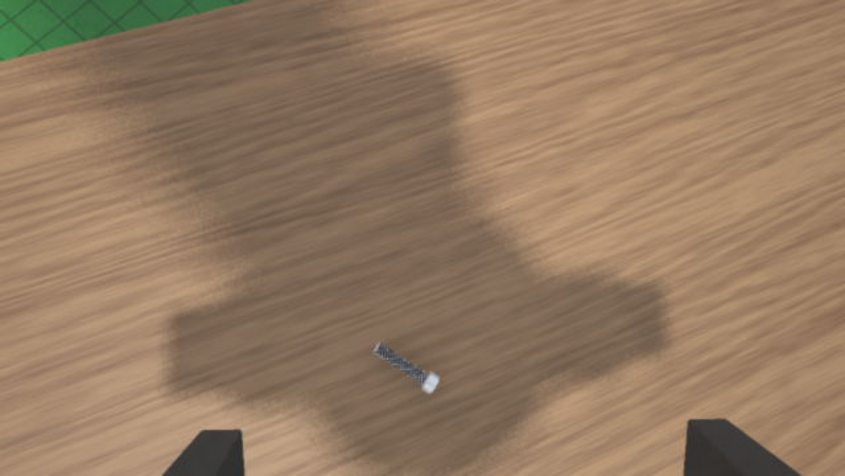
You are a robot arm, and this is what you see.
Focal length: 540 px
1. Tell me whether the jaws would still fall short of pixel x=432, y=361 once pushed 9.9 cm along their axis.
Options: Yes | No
No
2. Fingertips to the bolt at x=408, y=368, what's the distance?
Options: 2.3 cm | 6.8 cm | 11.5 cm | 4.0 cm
6.8 cm
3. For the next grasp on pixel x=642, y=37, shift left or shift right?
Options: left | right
right
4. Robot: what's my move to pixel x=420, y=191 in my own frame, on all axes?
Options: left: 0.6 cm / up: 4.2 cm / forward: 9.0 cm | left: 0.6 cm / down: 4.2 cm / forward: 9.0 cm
left: 0.6 cm / up: 4.2 cm / forward: 9.0 cm
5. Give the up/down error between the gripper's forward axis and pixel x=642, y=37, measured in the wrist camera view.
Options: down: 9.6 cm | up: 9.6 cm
up: 9.6 cm
